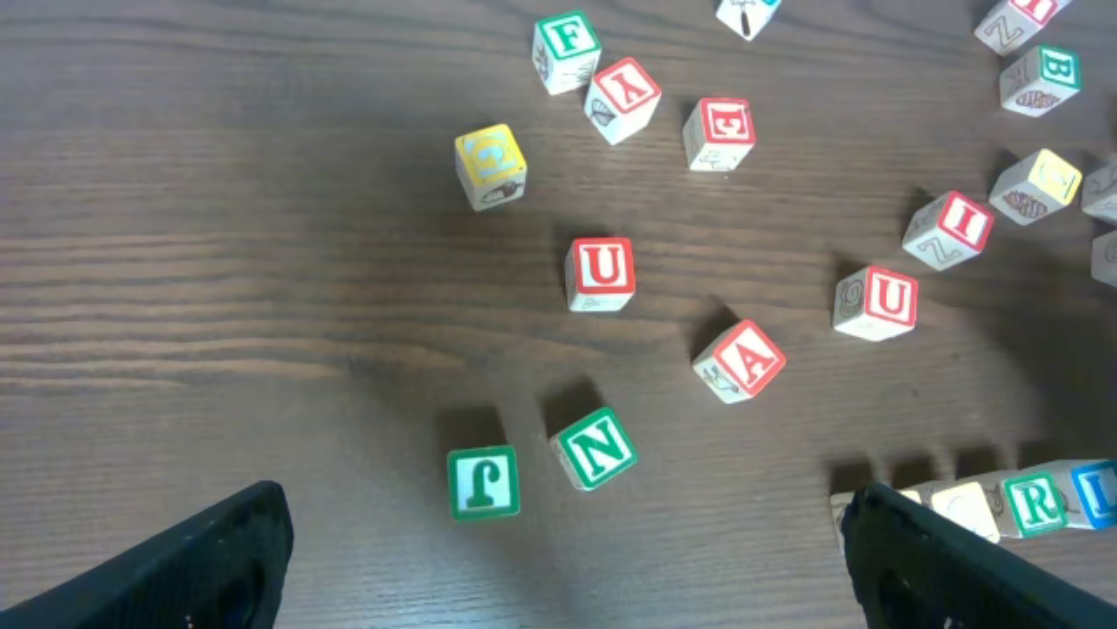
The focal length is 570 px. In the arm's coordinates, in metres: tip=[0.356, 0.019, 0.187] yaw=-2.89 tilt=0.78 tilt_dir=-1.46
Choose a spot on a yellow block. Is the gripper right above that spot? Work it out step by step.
Yellow block: pixel (491, 166)
Spot straight below the gripper: (504, 505)
Error right in the picture ≈ -0.014 m
Error up in the picture ≈ 0.166 m
Picture right, in the arm's axes = (cos(yaw), sin(yaw)) = (cos(-2.89), sin(-2.89)) = (-0.969, -0.249)
Picture up, in the arm's axes = (-sin(yaw), cos(yaw)) = (0.249, -0.969)
Move = error right × picture right + error up × picture up = -0.014 × (-0.969, -0.249) + 0.166 × (0.249, -0.969) = (0.055, -0.157) m
New position = tip + move = (0.356, 0.019) + (0.055, -0.157) = (0.411, -0.138) m
Distance to move = √(0.055² + (-0.157)²) = 0.166 m
Lined up (within 0.02 m)? 0.166 ≥ 0.02, so no
